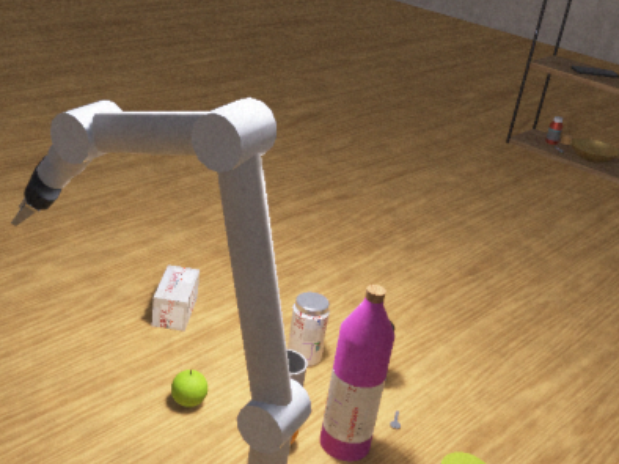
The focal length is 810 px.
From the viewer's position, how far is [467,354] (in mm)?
1707

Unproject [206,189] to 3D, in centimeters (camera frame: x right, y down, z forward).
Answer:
(-28.5, -11.8, 224.7)

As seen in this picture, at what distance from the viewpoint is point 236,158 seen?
0.976 metres

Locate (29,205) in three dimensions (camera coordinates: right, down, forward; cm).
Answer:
(-41.8, -4.0, 119.8)

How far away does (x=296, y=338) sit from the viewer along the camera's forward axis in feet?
5.124

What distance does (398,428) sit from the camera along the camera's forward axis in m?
1.461

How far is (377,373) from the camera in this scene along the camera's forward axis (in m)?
1.297

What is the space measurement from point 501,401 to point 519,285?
0.490m

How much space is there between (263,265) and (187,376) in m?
0.448

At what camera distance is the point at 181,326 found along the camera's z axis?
64.12 inches

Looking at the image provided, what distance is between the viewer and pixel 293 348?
1575 mm

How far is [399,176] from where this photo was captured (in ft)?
8.274

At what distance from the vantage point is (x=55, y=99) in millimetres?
2714

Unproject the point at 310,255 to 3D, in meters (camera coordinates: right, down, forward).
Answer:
(0.002, 0.058, 1.992)

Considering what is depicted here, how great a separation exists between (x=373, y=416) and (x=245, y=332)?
363mm
